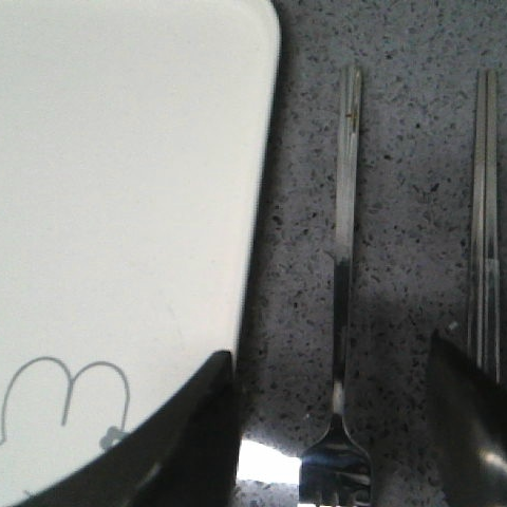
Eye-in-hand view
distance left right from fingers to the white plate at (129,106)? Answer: Left: 82 mm
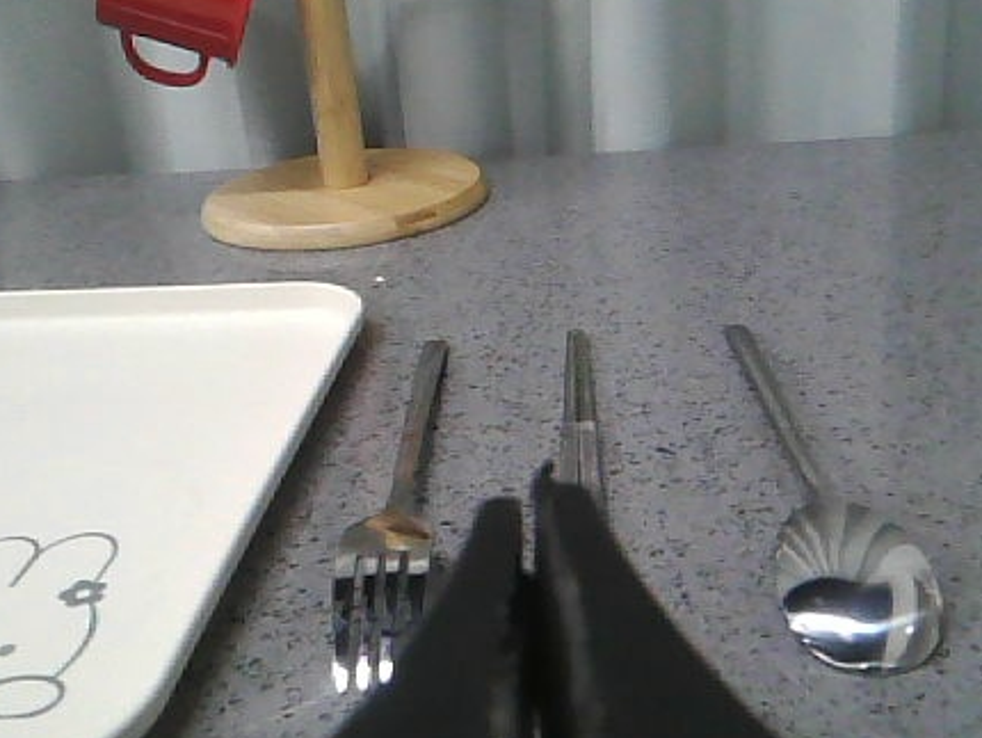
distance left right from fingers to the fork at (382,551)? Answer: Left: 36 mm
